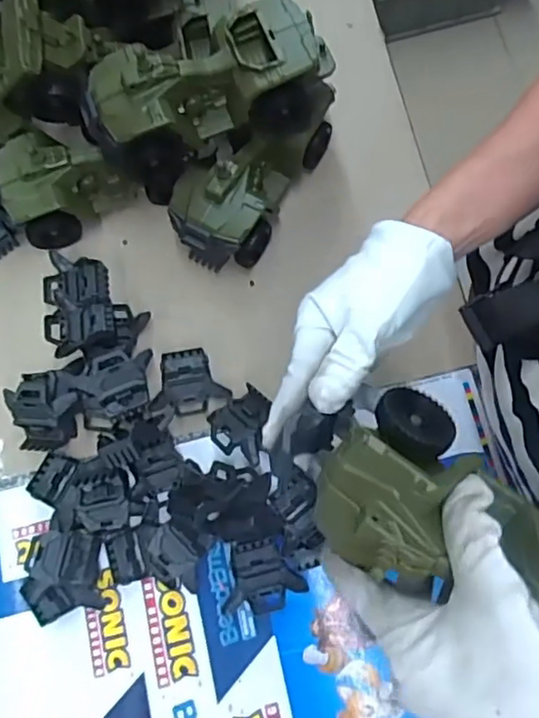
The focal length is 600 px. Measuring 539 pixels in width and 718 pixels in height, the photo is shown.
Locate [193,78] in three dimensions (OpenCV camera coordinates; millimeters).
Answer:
(-56, -213, 451)

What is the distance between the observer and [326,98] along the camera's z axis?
1.661ft

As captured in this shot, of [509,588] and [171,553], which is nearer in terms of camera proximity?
[509,588]

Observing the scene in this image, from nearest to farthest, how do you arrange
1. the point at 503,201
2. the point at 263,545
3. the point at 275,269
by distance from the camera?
the point at 503,201 → the point at 263,545 → the point at 275,269

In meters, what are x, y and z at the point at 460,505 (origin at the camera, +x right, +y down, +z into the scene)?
(0.096, 0.073, 0.296)

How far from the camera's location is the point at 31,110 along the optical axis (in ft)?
1.678

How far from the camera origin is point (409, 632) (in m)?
0.287

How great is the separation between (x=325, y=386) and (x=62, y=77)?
355 millimetres

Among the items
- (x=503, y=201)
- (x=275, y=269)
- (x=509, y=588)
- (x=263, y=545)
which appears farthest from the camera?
(x=275, y=269)

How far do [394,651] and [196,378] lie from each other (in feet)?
0.976

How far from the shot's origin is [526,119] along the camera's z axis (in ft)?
1.075

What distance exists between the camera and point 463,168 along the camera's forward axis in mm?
337

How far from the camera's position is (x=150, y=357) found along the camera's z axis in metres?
0.537

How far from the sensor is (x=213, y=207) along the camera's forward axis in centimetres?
49.6

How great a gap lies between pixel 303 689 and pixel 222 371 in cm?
26.2

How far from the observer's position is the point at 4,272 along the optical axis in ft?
1.906

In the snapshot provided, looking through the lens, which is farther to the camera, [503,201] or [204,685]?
[204,685]

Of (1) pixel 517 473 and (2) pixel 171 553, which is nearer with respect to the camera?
(1) pixel 517 473

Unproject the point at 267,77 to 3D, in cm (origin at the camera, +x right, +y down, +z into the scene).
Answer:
(0.0, -21.0, 43.6)

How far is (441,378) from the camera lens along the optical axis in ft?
1.690

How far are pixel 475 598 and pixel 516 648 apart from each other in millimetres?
25

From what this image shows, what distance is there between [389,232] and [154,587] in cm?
35.0

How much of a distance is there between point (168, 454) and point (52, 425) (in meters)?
0.097
